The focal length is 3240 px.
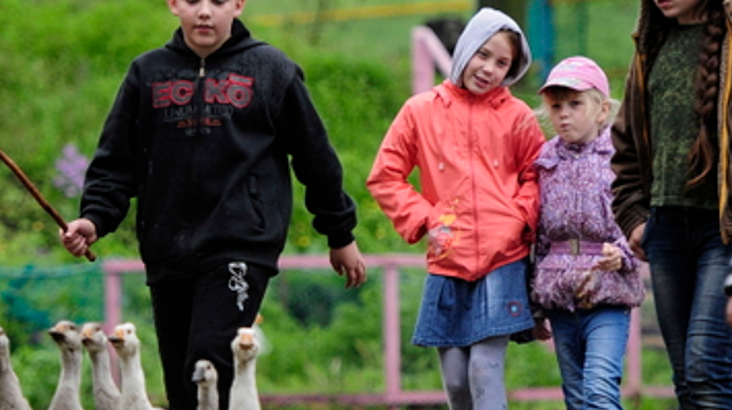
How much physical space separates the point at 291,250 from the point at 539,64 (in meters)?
8.12

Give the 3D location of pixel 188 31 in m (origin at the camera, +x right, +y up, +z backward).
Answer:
(-0.64, 0.62, -11.62)

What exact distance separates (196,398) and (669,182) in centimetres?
187

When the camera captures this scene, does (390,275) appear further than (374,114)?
No

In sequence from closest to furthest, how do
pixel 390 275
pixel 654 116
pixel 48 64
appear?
pixel 654 116 → pixel 390 275 → pixel 48 64

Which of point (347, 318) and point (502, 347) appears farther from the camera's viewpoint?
point (347, 318)

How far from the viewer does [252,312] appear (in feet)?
37.3

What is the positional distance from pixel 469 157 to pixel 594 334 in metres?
0.84

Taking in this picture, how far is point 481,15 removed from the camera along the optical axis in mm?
12712

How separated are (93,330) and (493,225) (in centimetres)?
214

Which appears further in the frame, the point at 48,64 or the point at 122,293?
the point at 48,64

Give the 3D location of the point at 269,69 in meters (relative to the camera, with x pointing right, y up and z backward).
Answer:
(-0.35, 0.49, -11.65)

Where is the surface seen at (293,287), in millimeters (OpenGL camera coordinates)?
(-538, -616, -24157)

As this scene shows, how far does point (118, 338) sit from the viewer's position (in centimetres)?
1082

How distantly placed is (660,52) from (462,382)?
6.48 feet

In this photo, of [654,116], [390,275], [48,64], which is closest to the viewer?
[654,116]

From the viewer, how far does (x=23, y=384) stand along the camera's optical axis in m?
21.4

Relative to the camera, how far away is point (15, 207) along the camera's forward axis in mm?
26647

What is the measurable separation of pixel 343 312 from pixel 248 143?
41.0 feet

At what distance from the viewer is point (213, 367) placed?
10989mm

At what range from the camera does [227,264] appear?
1124 centimetres

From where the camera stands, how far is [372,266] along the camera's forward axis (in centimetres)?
2328

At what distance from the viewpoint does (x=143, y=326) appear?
2313cm
